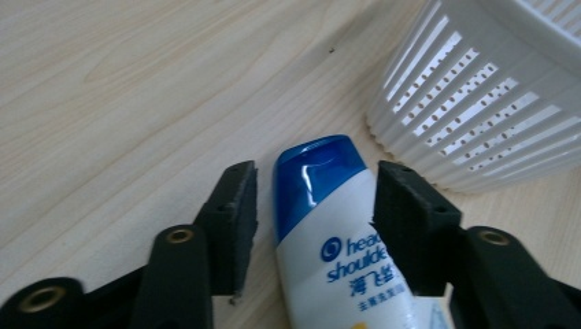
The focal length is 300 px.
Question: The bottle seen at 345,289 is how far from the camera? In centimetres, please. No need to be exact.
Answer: Its depth is about 11 cm.

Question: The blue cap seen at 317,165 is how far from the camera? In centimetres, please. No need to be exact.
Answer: Its depth is about 13 cm.

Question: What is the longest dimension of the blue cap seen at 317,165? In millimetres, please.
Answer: It's 48 mm long.

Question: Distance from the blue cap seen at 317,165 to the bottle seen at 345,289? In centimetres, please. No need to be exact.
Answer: Around 5 cm, point to point.

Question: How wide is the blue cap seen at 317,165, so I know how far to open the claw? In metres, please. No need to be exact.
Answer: 0.03 m or so.

